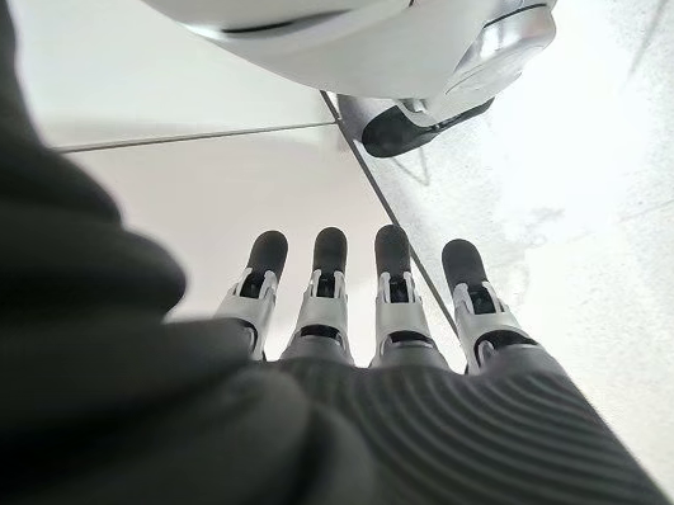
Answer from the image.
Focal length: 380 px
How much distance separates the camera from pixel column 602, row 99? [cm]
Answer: 46.1 cm
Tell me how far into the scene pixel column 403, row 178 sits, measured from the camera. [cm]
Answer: 55.8 cm
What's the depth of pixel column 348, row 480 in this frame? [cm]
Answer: 5.2 cm
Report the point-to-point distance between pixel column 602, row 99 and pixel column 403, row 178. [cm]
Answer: 25.4 cm
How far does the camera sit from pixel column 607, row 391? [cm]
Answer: 55.1 cm
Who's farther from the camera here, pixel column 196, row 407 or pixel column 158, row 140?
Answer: Pixel column 158, row 140
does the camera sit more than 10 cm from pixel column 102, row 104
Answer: Yep
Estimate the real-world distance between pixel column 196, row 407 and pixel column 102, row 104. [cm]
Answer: 21.7 cm
